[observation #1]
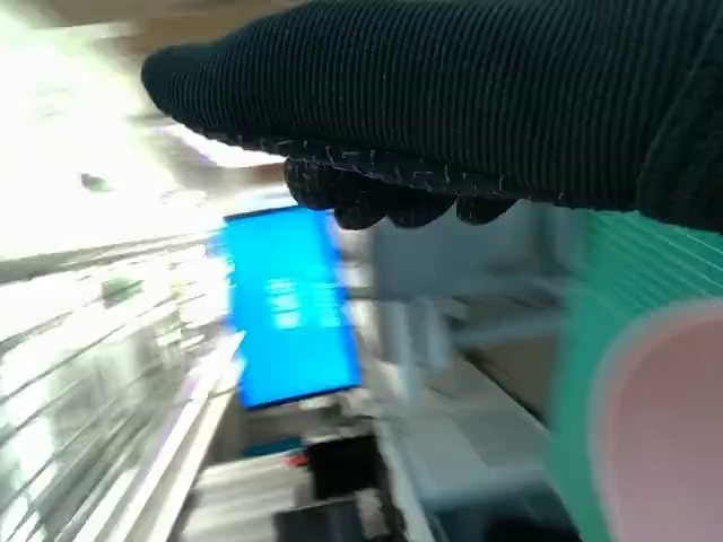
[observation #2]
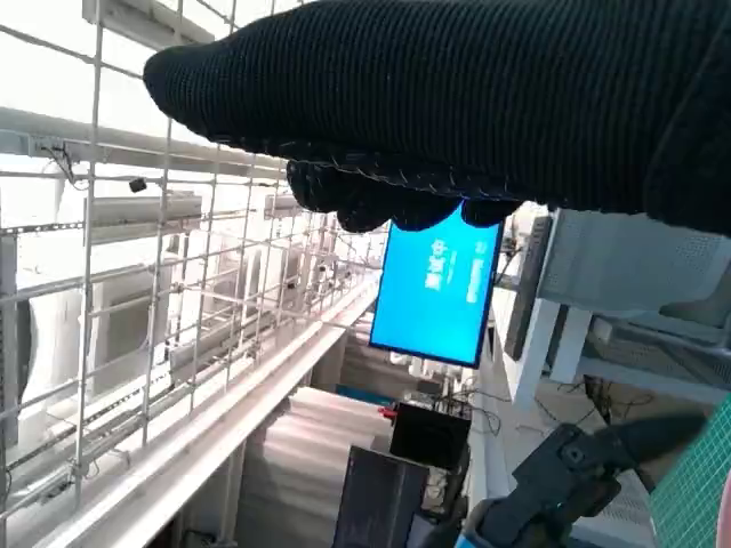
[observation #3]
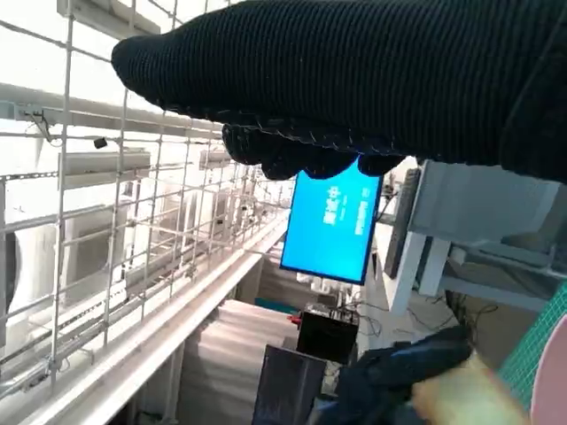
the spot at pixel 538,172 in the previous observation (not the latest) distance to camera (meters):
0.060
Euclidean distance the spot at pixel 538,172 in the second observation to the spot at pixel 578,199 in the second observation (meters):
0.006
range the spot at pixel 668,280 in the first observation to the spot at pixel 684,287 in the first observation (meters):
0.017
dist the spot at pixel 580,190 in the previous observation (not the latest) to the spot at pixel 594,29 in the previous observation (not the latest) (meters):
0.019
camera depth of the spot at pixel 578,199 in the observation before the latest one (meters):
0.060
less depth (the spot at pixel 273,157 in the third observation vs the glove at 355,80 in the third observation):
glove at 355,80 in the third observation
